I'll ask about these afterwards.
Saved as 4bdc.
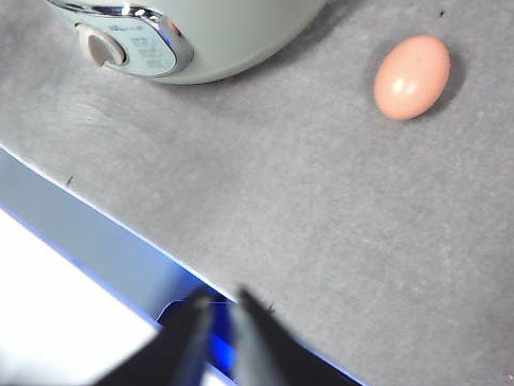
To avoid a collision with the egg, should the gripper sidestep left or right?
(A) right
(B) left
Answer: (B) left
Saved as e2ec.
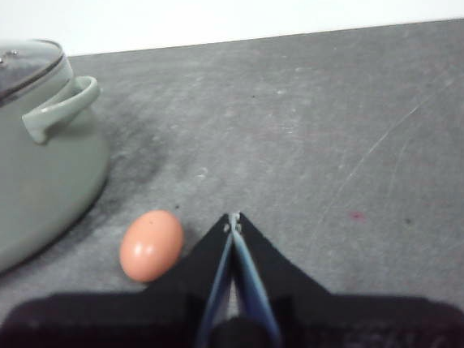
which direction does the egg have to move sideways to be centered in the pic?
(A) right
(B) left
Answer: (A) right
